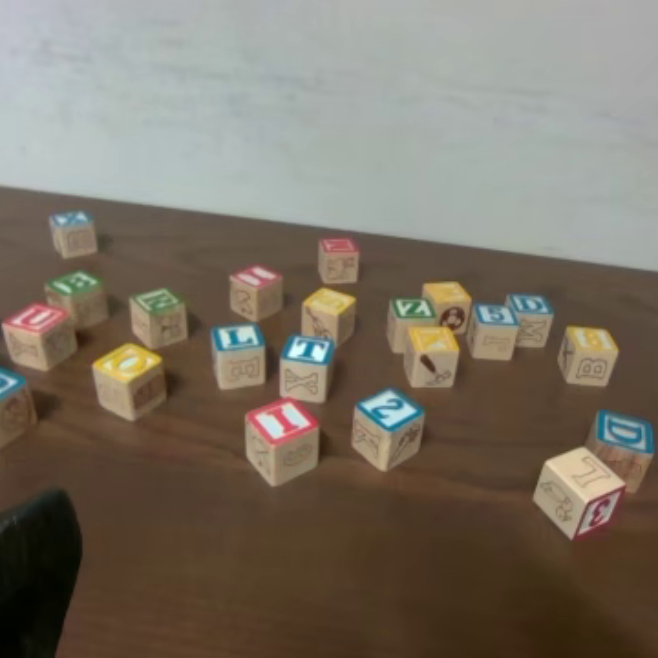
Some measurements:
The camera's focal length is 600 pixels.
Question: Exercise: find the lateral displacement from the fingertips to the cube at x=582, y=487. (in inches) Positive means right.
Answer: 4.1

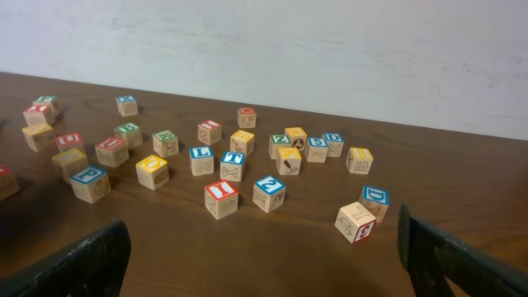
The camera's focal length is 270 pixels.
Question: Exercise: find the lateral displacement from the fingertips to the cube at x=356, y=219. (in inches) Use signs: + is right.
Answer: 4.1

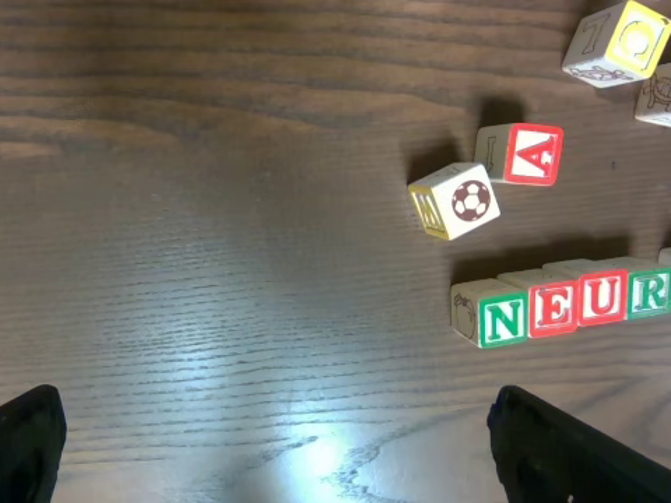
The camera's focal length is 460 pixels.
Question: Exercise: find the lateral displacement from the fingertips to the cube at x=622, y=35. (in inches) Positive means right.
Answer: 7.0

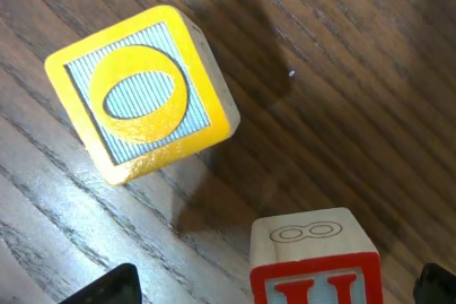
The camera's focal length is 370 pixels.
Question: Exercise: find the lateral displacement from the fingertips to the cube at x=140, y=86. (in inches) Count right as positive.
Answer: -1.0

